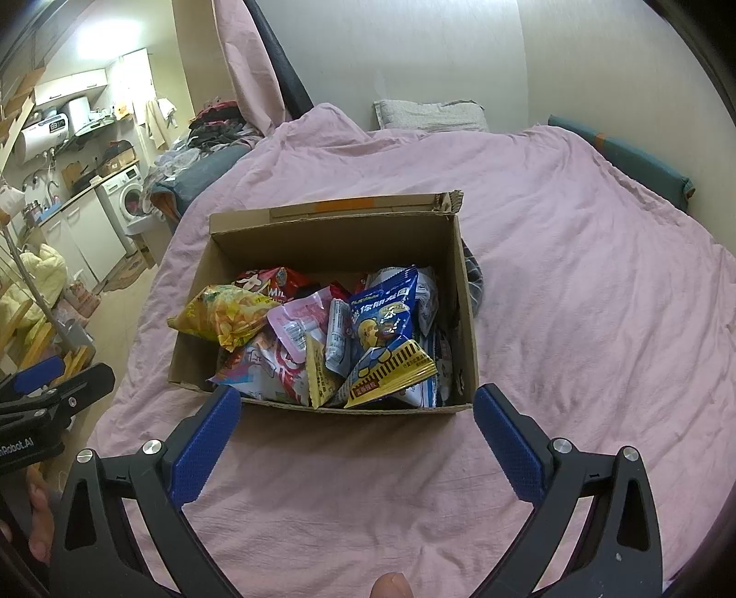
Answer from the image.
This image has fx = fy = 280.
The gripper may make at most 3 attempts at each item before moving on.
Figure out whether the pink quilt located at (574, 275) or pixel (439, 372) is nearer the camera. -> pixel (439, 372)
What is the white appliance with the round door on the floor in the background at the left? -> It looks like a front-loading washing machine.
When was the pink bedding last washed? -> I can't tell from the photo when it was last washed.
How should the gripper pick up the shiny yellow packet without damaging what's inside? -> Pinch it gently by a loose edge and lift slowly, so the contents don't get crushed.
Give me the depth of the open cardboard box located at (331, 239). Roughly is fine. -> approximately 31 cm
what is distance between pixel (272, 287) and the pillow located at (430, 115)
Roughly is fine. -> approximately 148 cm
In this picture, how far from the camera is the yellow chip bag located at (226, 317)? Roughly is fine. -> approximately 23 cm
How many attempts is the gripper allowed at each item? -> It is allowed at most 3 attempts at each item.
